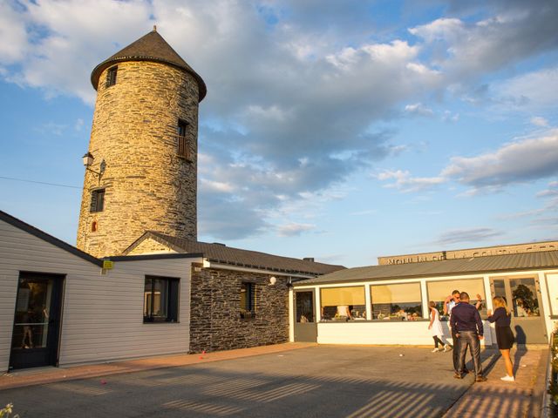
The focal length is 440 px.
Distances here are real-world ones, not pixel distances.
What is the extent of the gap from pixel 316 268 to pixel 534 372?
14.7 metres

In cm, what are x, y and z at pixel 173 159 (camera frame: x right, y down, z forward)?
(-510, -239, 2128)

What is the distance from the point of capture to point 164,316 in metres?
13.8

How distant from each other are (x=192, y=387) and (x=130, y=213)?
13.1 metres

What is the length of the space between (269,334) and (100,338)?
7.65 meters

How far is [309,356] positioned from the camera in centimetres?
1312

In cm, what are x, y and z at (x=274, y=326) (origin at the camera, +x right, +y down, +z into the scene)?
(-20, 479, 1792)

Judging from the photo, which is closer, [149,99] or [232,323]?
[232,323]

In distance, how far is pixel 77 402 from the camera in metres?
6.95

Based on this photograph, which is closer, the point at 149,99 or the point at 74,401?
the point at 74,401

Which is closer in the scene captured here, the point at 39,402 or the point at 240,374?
the point at 39,402

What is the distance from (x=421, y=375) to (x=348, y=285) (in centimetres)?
834

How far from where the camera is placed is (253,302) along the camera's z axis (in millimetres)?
17203

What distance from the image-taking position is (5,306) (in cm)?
957

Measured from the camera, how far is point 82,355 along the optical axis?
36.1 feet

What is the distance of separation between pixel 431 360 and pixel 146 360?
7743 millimetres

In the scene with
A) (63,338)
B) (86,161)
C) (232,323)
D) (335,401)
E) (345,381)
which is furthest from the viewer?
(86,161)

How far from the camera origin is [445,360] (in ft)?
37.4

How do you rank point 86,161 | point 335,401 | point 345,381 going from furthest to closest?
point 86,161 > point 345,381 > point 335,401

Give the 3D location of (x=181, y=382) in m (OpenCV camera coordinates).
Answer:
(-1.92, 3.44, 8.68)

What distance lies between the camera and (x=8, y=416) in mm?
6090

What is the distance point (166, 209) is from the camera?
810 inches

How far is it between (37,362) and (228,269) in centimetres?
702
